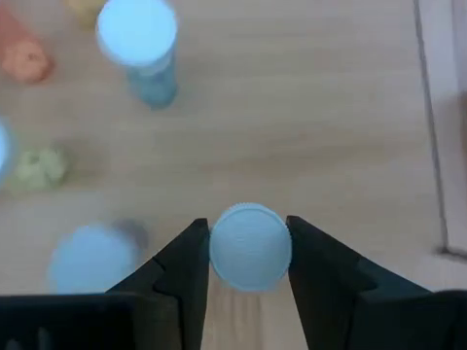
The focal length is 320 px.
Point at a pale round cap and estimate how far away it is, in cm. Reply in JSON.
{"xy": [250, 236], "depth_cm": 9.5}
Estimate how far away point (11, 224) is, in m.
0.155
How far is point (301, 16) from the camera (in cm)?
17.6
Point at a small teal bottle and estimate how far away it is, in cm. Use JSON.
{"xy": [136, 24], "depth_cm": 10.3}
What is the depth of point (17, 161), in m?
0.156
